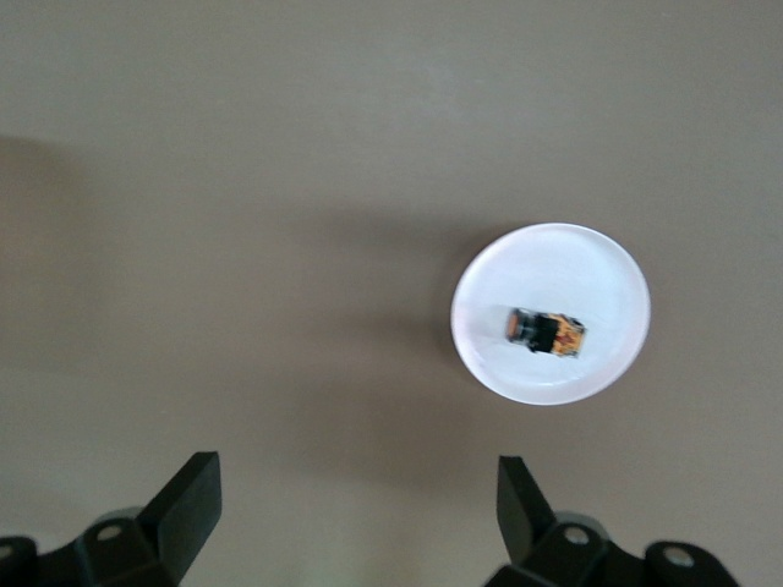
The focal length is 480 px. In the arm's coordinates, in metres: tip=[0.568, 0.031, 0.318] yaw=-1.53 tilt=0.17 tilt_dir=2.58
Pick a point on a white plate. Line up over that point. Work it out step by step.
White plate: at (569, 269)
Spot straight below the gripper: (411, 273)
Error right in the image: about 0.154 m
Error up in the image: about 0.007 m
Image right, in the arm's axes = (cos(yaw), sin(yaw)) = (cos(-1.53), sin(-1.53)) = (0.041, -0.999)
Image up, in the arm's axes = (-sin(yaw), cos(yaw)) = (0.999, 0.041)
Move = error right * image right + error up * image up = 0.154 * (0.041, -0.999) + 0.007 * (0.999, 0.041) = (0.013, -0.154) m
Target = tip + move = (0.568, 0.031) + (0.013, -0.154) = (0.581, -0.123) m
Length of the move = sqrt(0.013^2 + (-0.154)^2) = 0.155 m
Lined up before the move (within 0.02 m)? 0.155 >= 0.02, so no
